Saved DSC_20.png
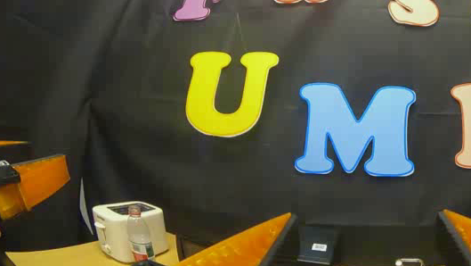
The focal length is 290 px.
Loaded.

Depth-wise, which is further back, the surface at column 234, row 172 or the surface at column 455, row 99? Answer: the surface at column 234, row 172
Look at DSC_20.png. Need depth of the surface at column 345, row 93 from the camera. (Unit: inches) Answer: about 29.9 inches
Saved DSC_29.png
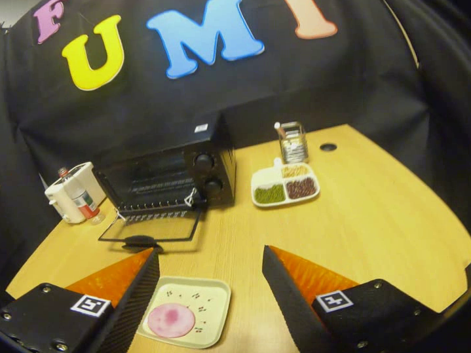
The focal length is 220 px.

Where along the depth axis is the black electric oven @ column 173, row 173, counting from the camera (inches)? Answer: about 24.4 inches
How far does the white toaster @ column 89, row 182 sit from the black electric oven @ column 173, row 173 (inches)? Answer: about 13.3 inches
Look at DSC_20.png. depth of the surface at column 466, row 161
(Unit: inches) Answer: about 23.5 inches
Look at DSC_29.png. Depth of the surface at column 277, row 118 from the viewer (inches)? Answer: about 26.6 inches
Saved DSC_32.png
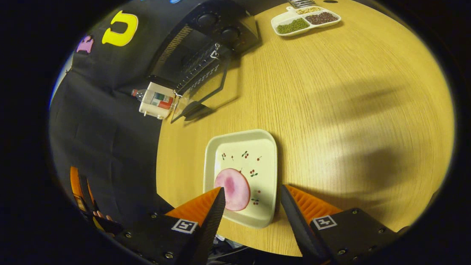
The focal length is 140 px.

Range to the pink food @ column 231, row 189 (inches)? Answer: about 7.7 inches
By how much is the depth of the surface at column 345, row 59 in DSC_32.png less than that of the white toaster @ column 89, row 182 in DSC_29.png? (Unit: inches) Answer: 20.5 inches
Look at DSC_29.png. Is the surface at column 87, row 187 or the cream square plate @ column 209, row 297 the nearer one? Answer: the cream square plate @ column 209, row 297
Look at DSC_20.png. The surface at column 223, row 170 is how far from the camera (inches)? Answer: about 35.4 inches
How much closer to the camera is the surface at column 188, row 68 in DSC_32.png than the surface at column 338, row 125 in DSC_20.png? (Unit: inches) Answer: 13.9 inches
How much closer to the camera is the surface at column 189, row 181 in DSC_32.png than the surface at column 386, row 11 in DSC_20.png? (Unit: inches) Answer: 16.3 inches
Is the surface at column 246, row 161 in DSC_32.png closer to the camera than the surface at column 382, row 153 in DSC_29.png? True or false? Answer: true
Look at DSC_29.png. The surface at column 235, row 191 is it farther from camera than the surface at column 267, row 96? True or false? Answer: false
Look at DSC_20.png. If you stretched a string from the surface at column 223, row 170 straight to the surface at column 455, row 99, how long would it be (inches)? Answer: about 29.4 inches
